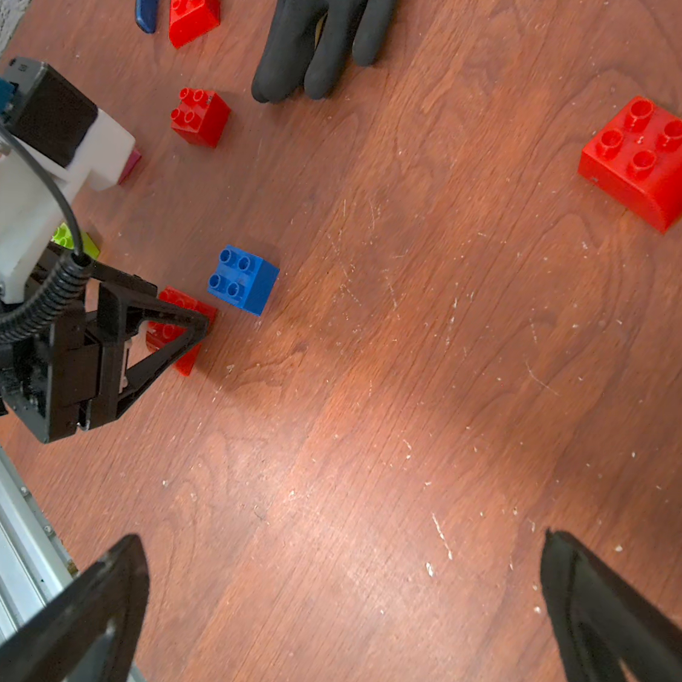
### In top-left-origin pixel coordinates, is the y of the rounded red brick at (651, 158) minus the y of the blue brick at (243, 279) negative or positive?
negative

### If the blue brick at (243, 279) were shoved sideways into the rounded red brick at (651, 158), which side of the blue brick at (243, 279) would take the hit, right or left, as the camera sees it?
right

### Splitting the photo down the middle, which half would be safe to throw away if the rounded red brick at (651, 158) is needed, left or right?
left

